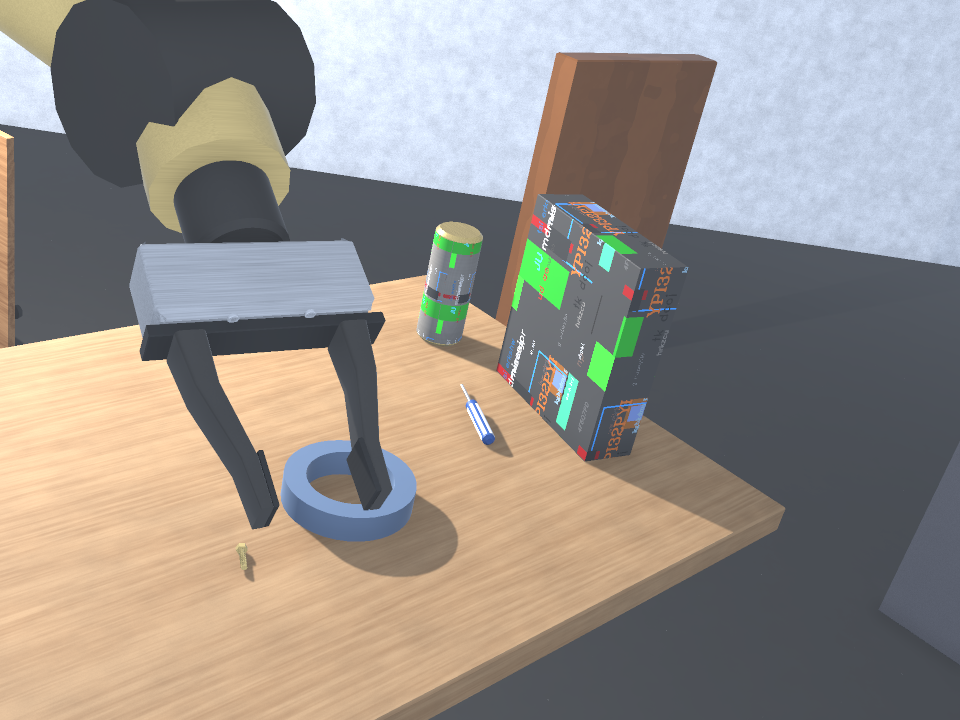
The depth at the screwdriver seen at (479, 420) is 105 centimetres.
The distance of the screwdriver seen at (479, 420) from the box seen at (589, 323) is about 15 centimetres.
Of the box seen at (589, 323) and pixel (646, 413), the camera is farther from pixel (646, 413).
The estimated depth of pixel (431, 116) from the camera is 407 centimetres.
The can seen at (449, 283) sits 116 centimetres from the camera.
Going straight from the can seen at (449, 283) to pixel (779, 560) covers 153 centimetres.
Pixel (779, 560) appears at a camera distance of 240 centimetres.
